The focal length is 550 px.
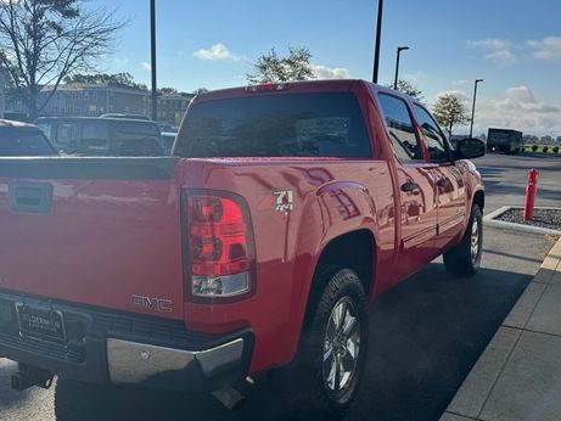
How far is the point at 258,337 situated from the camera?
2458 millimetres

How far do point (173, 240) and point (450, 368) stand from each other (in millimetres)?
2620

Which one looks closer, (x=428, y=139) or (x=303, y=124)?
(x=303, y=124)

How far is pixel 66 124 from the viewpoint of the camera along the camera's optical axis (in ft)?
44.2

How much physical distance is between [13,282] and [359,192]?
195 centimetres

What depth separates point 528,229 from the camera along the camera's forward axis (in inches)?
389

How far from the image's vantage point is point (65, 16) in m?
18.4

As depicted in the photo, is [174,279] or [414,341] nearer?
[174,279]

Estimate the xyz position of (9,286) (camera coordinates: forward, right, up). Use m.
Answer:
(2.78, -1.40, -0.39)

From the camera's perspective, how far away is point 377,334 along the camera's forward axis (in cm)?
468

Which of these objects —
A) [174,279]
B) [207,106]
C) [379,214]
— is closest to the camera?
[174,279]

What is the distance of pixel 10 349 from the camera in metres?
2.68

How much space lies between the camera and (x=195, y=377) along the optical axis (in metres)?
2.21

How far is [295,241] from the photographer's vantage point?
261 centimetres

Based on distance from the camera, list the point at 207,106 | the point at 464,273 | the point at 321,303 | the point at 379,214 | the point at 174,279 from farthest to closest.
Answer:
the point at 464,273
the point at 207,106
the point at 379,214
the point at 321,303
the point at 174,279

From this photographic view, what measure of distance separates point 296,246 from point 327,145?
1558mm

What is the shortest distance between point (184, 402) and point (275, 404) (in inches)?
31.4

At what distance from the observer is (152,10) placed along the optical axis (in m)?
14.8

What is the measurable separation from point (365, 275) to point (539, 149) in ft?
271

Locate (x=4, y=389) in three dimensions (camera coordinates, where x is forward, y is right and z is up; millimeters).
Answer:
(3512, -1802, -1171)

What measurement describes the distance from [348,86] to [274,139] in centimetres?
65

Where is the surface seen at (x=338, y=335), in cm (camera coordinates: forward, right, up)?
(320, 33, -72)

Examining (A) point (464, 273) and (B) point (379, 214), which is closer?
(B) point (379, 214)
